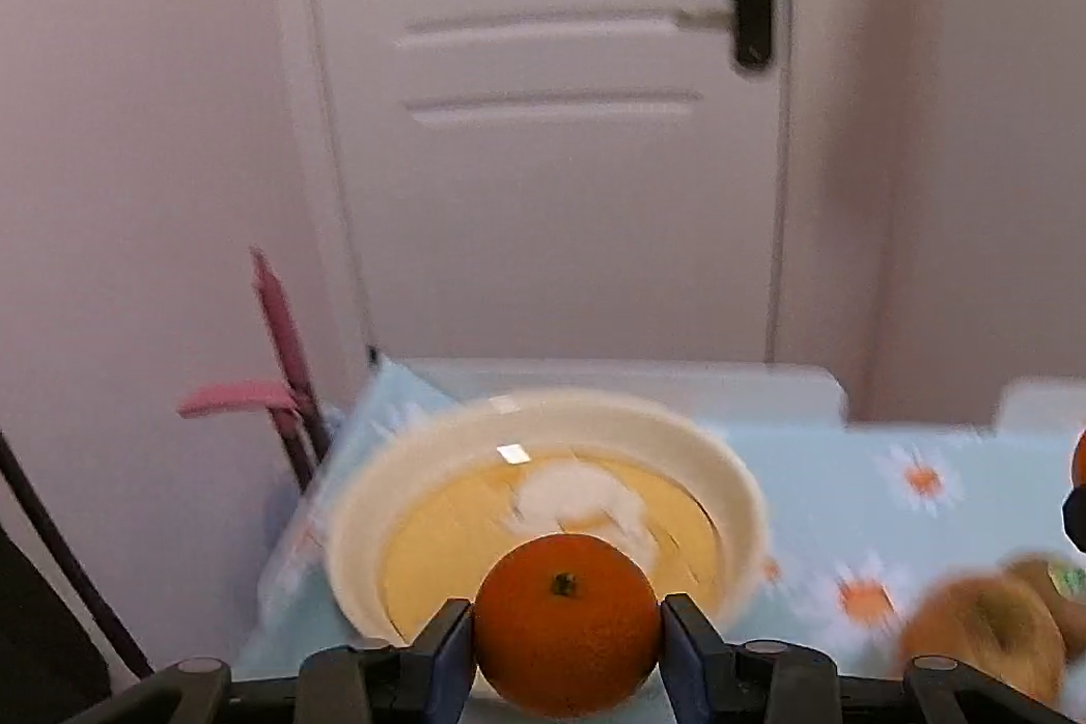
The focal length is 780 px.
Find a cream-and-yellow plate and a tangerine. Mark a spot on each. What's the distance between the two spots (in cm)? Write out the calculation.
Cream-and-yellow plate: pixel (484, 477), depth ≈ 41.4 cm
Tangerine: pixel (565, 613), depth ≈ 13.4 cm
Offset in the image plane ≈ 4.7 cm
Depth offset = 41.4 - 13.4 = 28.0 cm
Straight-line distance = √(offset in the image plane² + depth offset²) = √(4.7² + 28.0²) = 28.4 cm
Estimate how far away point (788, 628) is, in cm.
33.2
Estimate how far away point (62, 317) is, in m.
0.708
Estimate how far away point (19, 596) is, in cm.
47.8
